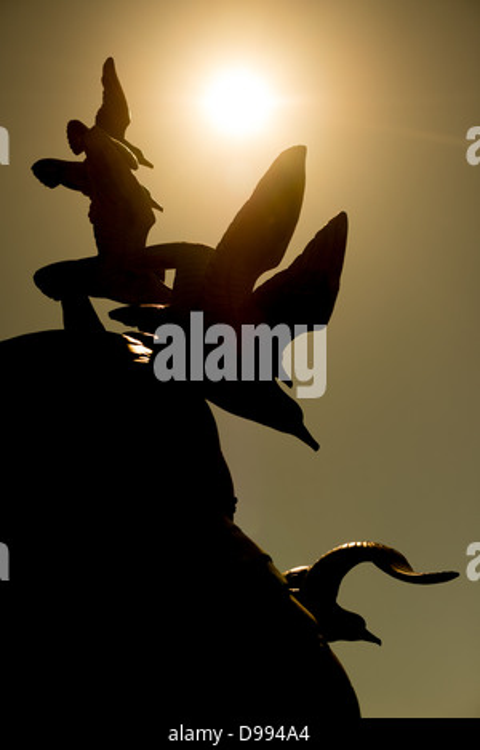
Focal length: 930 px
What distance separates the silhouetted bird sculpture near (239, 280) from the camera? A rough figure will do.
Answer: About 3.6m.
What's the z-distance of the spot at pixel (261, 582) from the camera? A rough figure will do.
Answer: About 3.2m.
How far away from the viewer does the spot at pixel (253, 587) sit? A rough figure will do.
Answer: About 3.2m.
